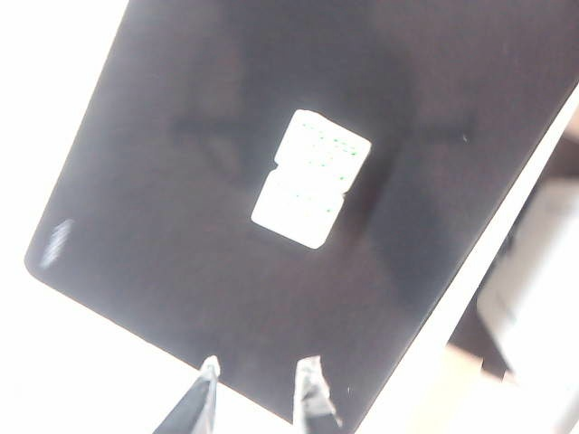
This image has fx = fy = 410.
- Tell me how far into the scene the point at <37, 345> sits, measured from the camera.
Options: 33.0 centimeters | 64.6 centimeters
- 33.0 centimeters
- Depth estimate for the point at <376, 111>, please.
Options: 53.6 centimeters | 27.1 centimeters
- 27.1 centimeters
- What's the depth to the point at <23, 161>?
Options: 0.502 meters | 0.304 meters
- 0.304 meters
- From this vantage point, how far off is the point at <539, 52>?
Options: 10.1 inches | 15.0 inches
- 10.1 inches
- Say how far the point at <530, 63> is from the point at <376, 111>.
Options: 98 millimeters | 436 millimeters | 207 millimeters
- 98 millimeters
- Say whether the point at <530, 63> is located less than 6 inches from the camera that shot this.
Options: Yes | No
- No
